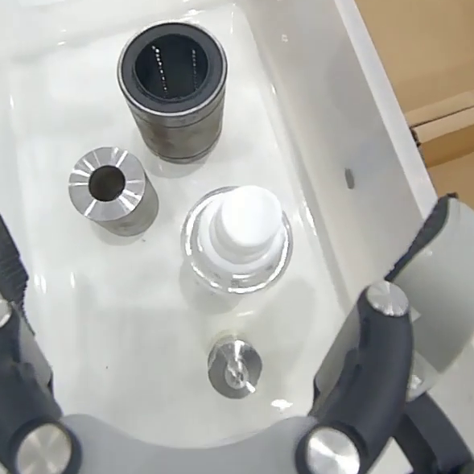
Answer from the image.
| required jaw opening for the small silver pin (millimetres) | 25 |
